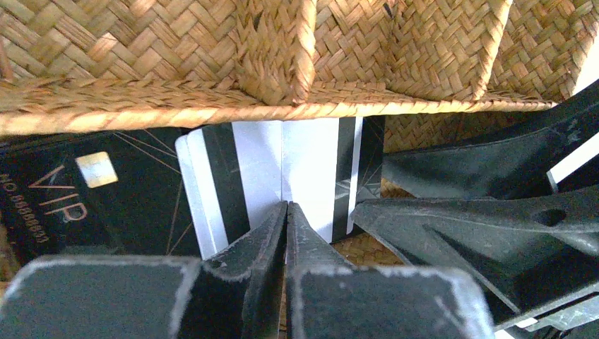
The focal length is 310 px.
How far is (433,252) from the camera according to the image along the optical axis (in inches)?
5.57

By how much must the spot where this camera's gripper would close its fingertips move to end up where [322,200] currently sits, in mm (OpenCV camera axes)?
(18, -3, 3)

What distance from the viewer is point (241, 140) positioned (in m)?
0.119

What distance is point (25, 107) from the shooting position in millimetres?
67

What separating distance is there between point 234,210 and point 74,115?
74mm

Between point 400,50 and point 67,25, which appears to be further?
point 400,50

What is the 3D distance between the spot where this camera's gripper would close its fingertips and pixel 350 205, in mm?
37

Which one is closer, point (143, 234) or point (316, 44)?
point (143, 234)

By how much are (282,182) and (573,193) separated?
0.113m

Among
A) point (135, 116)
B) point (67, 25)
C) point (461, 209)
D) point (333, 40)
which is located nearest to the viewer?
point (135, 116)

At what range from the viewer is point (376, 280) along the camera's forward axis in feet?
0.108

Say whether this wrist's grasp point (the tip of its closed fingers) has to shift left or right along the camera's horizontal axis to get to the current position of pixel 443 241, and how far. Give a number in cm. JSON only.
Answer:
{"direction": "right", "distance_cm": 7.1}

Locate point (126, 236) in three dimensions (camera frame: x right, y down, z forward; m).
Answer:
(-0.064, 0.024, 0.112)

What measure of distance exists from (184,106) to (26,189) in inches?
2.47

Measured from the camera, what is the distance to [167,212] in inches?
4.54

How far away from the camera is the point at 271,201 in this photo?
139 millimetres

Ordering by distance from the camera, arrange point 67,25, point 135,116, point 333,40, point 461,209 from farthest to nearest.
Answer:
point 333,40, point 461,209, point 67,25, point 135,116

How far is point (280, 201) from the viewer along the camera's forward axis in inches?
5.57

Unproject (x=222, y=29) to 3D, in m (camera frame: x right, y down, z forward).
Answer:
(-0.031, -0.057, 0.121)

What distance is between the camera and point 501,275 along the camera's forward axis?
5.15 inches

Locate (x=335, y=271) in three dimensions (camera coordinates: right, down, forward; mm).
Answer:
(4, 11, 34)

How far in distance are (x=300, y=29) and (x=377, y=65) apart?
0.094 meters

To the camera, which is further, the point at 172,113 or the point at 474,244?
the point at 474,244

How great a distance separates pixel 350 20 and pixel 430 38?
40mm

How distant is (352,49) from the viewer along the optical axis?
0.157m

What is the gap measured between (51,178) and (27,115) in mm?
44

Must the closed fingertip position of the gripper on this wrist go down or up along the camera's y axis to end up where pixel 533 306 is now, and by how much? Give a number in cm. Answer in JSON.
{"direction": "down", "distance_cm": 3.6}
